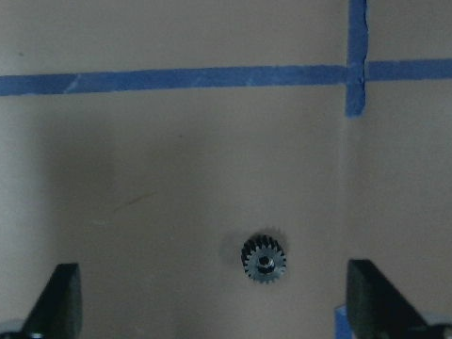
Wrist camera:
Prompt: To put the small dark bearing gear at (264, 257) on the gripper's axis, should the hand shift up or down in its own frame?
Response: down

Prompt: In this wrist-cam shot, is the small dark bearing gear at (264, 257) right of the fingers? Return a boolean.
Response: true

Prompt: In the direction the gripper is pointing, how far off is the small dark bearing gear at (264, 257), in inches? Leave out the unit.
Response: 2.4

